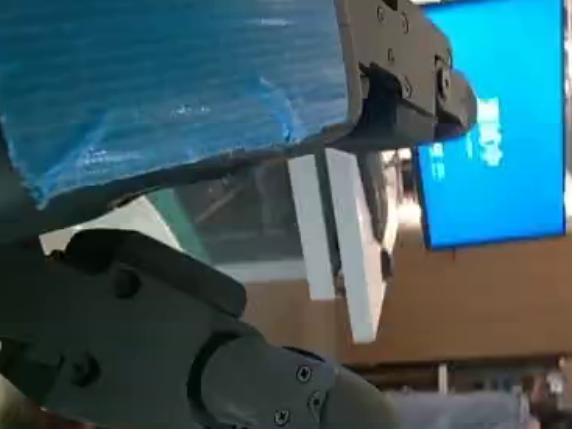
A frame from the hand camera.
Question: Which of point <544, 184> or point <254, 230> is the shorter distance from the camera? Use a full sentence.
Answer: Of point <544, 184> and point <254, 230>, nearest the camera position is point <544, 184>.

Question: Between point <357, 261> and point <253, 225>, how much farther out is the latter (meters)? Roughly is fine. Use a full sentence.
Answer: The depth of point <253, 225> exceeds that of point <357, 261> by 0.4 metres.

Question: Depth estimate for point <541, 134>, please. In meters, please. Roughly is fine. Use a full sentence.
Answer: Point <541, 134> has a depth from the camera of 1.3 metres.

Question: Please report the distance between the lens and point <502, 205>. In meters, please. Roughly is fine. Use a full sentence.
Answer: The distance between the lens and point <502, 205> is 1.4 metres.

